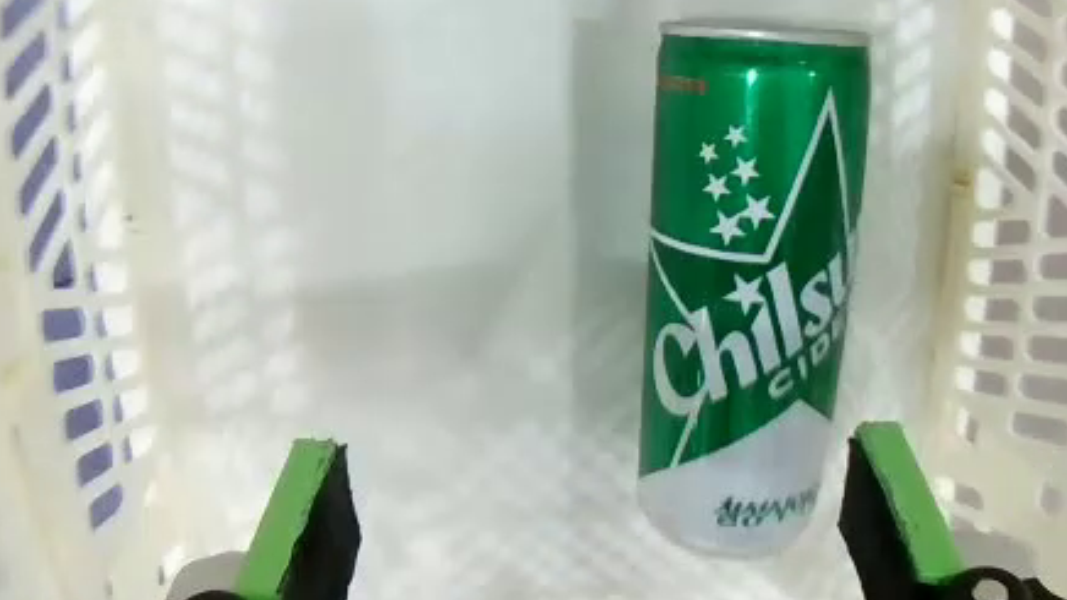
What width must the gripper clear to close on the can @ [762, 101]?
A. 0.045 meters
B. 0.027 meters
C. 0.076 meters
A
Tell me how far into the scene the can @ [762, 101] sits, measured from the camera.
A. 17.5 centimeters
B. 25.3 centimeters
A
